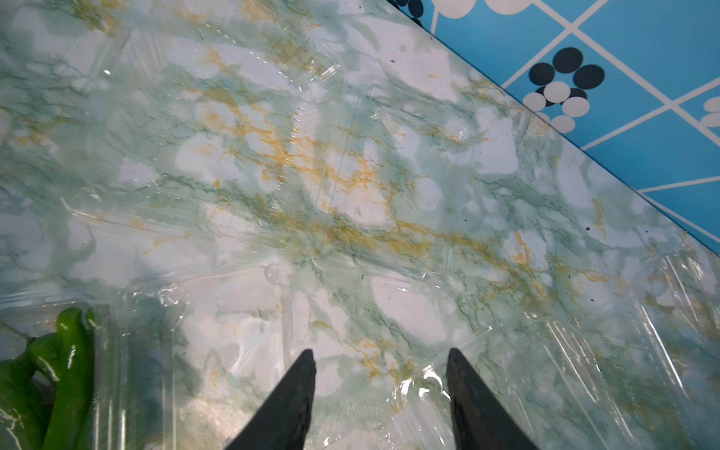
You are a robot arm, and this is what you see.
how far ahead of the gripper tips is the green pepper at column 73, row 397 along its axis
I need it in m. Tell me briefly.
Looks like 0.046m.
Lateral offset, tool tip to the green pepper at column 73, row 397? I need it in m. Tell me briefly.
From here, 0.217m to the left.
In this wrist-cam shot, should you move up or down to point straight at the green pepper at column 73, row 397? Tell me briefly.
Direction: down.
